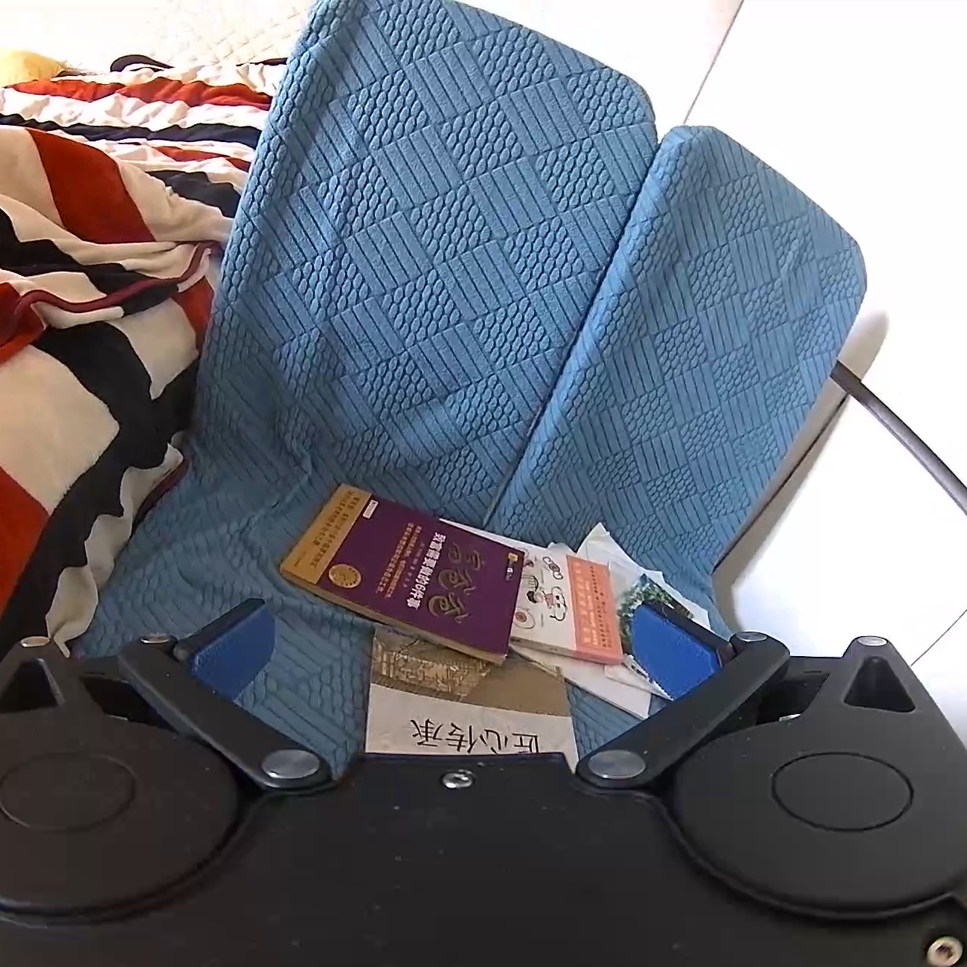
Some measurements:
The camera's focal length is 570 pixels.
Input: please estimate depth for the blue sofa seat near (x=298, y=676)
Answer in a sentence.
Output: Relative to the camera, the blue sofa seat near (x=298, y=676) sits at a depth of 42.7 cm.
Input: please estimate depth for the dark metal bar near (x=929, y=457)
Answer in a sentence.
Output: Relative to the camera, the dark metal bar near (x=929, y=457) sits at a depth of 55.7 cm.
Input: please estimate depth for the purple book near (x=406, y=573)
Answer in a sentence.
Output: Relative to the camera, the purple book near (x=406, y=573) sits at a depth of 54.6 cm.
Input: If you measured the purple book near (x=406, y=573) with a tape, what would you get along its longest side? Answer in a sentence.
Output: The true length of the purple book near (x=406, y=573), not its pixel size, is 22.3 cm.
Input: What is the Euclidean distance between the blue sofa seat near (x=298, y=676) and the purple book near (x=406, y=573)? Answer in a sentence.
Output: The distance from the blue sofa seat near (x=298, y=676) to the purple book near (x=406, y=573) is 15.8 cm.
